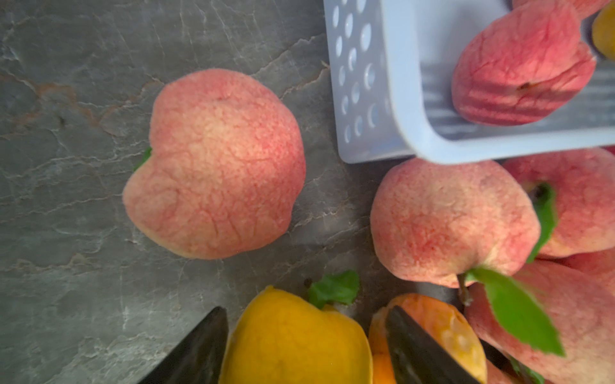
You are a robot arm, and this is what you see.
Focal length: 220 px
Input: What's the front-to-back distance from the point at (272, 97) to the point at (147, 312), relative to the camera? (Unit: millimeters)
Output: 34
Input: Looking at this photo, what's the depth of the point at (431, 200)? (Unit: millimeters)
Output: 93
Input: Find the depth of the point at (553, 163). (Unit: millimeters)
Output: 121
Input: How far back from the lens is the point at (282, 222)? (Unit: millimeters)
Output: 90
